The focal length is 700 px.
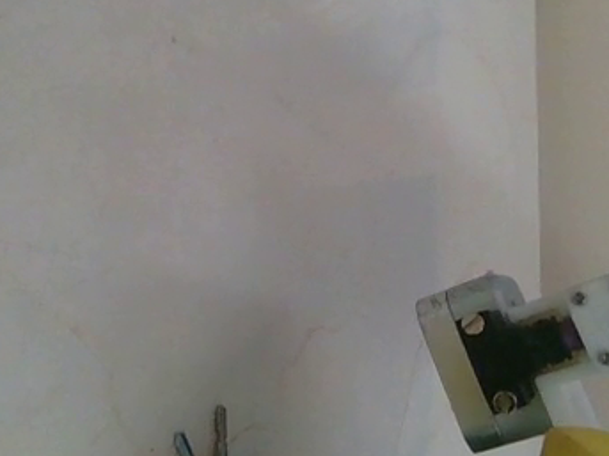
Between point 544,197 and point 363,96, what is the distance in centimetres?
44.6

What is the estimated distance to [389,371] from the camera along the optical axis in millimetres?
342

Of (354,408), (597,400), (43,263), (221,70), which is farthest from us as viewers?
(597,400)

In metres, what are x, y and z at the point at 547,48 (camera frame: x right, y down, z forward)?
(0.257, -0.190, 0.753)

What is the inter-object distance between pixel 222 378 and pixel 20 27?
0.407 ft

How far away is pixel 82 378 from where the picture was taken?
0.175m

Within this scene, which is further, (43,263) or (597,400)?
(597,400)

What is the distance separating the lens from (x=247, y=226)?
0.243 metres

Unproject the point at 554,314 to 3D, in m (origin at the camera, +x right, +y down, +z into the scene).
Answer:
(0.057, 0.020, 0.165)

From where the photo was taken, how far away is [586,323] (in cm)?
15.8

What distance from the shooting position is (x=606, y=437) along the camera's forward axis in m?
0.090

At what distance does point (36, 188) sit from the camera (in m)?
0.164

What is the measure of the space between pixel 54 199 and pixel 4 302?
0.094 feet

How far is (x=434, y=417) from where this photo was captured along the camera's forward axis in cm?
39.0

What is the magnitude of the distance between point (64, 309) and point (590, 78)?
26.73 inches

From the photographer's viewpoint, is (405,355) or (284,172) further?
(405,355)

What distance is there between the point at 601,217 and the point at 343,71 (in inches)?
18.39

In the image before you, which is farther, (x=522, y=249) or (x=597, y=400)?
(x=597, y=400)

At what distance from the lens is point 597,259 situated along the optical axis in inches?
27.12

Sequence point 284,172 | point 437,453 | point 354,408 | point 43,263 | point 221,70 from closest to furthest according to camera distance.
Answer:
point 43,263 → point 221,70 → point 284,172 → point 354,408 → point 437,453

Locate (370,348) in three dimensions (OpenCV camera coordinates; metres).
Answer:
(0.029, 0.055, 0.325)

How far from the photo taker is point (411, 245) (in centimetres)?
37.3

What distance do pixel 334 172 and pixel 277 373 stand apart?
0.092m
